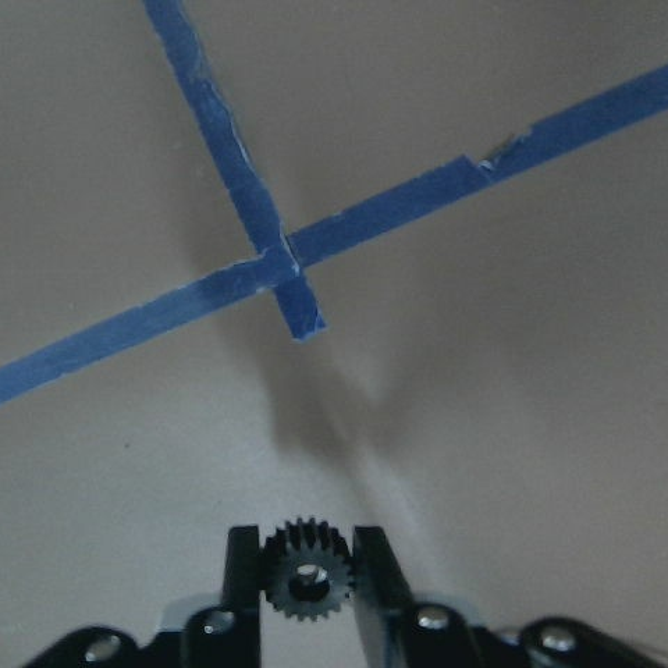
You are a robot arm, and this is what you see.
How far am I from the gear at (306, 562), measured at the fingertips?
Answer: 16 millimeters
